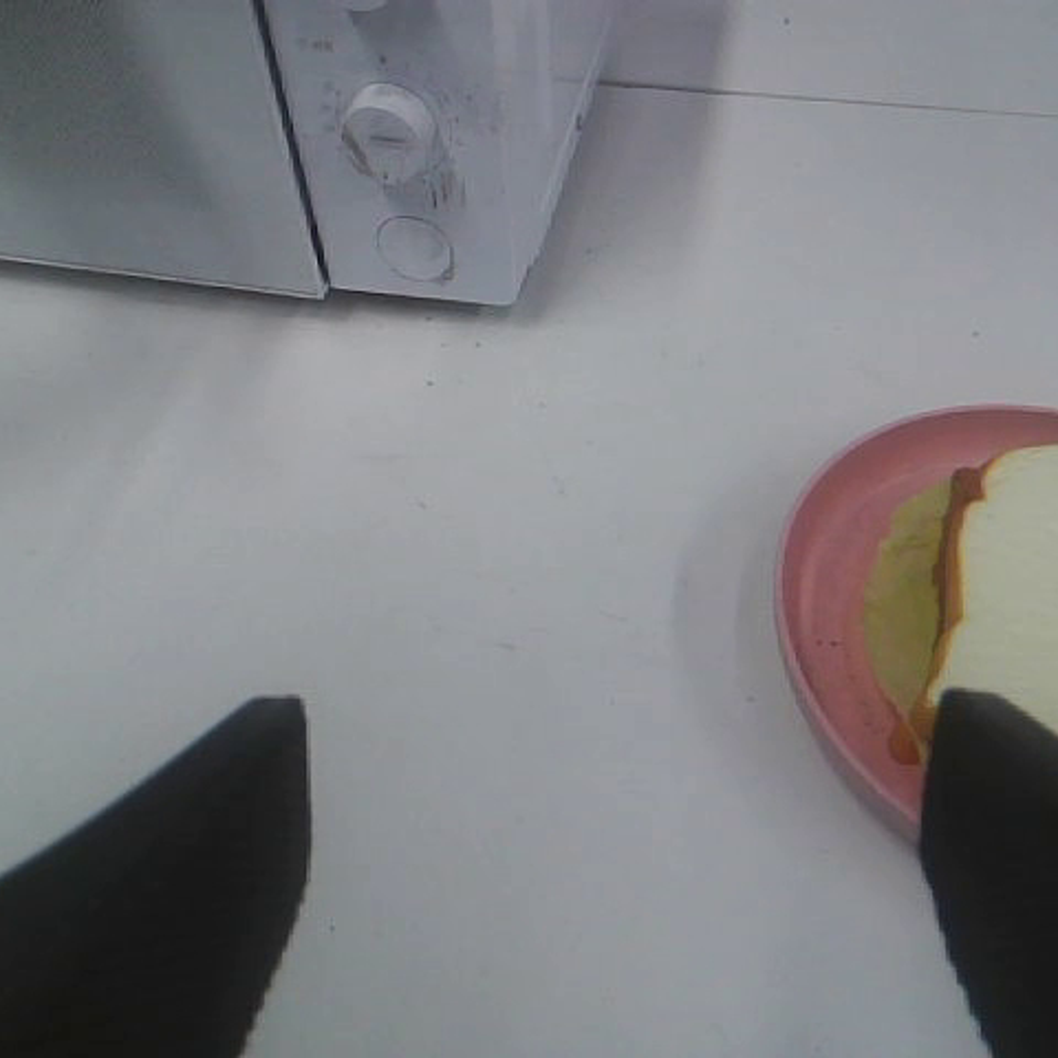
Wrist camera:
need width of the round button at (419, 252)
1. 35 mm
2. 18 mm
1
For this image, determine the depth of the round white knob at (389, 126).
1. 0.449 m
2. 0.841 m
1
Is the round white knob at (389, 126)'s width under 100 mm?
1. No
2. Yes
2
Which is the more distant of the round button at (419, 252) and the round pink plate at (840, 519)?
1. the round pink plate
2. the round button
2
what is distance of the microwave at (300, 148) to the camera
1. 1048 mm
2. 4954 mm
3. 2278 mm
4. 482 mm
4
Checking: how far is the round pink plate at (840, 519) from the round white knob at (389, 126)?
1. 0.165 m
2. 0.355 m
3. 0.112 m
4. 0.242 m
4
